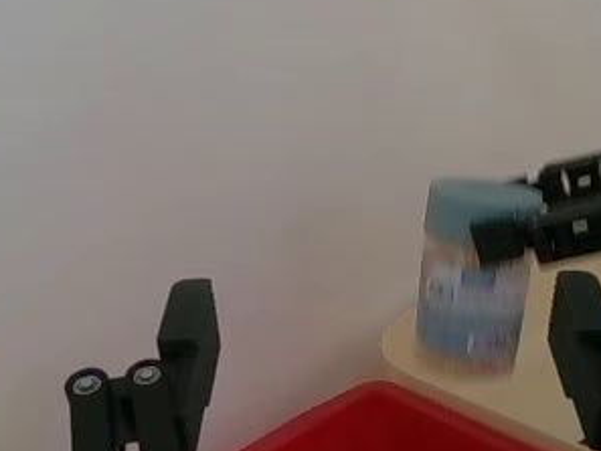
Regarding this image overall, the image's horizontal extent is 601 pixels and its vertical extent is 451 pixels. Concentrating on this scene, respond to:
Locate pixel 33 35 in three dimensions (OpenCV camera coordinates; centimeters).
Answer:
(-11.3, -8.1, 34.3)

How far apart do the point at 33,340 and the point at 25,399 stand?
2.8cm

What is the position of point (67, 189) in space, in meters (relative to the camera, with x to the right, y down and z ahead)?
(-0.104, -0.017, 0.366)

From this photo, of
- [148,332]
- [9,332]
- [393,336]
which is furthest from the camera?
[393,336]

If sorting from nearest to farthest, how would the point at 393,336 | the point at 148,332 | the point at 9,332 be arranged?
1. the point at 9,332
2. the point at 148,332
3. the point at 393,336

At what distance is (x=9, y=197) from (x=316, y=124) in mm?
170

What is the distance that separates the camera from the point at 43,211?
1.187 feet

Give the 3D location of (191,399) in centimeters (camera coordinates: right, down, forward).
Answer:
(-2.1, 3.3, 15.7)

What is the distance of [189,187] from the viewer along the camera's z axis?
1.331 ft

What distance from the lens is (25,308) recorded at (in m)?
0.366

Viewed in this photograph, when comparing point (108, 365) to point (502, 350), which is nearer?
point (502, 350)

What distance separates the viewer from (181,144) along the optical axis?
39.7cm

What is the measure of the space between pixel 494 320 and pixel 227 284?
0.538 feet

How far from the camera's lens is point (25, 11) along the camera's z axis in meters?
0.339

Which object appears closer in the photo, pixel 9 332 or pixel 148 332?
pixel 9 332

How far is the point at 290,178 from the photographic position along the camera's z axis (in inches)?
17.42

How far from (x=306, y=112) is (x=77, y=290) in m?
0.153

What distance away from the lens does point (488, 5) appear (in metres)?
0.509

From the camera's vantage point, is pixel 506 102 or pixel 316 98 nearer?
pixel 316 98

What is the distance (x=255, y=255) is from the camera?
0.441 metres

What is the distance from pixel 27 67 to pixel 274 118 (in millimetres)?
132

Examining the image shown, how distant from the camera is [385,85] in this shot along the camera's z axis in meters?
0.469

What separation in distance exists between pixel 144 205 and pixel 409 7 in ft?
0.658
